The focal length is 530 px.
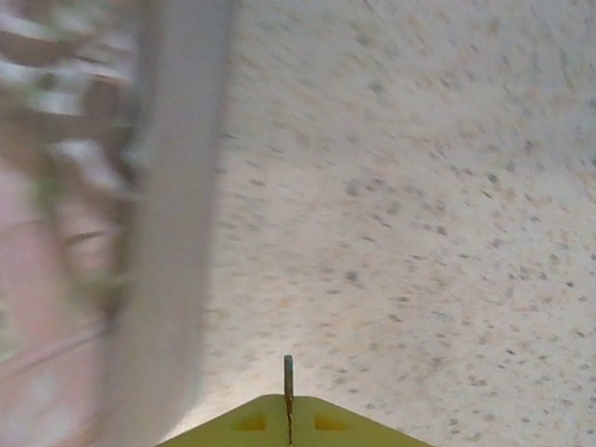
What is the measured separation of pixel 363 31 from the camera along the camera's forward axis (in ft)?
0.616

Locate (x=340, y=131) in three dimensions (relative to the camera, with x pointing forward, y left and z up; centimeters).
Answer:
(19.0, -1.5, 3.3)

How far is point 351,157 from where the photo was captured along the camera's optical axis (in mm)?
189

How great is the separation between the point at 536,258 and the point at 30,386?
15.8cm

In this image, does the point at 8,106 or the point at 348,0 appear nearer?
the point at 8,106

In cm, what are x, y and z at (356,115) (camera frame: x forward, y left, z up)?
(18.9, -2.1, 3.9)

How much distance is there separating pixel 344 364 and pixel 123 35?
0.437 ft

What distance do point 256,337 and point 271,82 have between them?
0.312 ft

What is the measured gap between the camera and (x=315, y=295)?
0.631 ft

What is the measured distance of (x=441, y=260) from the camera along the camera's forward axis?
0.186 metres

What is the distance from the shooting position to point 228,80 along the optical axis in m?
0.196

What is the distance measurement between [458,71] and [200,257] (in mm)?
112

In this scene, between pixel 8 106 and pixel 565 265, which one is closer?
pixel 8 106

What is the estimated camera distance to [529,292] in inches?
7.15

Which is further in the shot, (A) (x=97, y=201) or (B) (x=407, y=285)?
(B) (x=407, y=285)

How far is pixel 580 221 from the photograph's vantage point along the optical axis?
0.179m

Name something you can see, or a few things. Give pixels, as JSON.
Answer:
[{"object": "thin metal key", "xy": [288, 371]}]

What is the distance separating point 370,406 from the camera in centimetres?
19.0
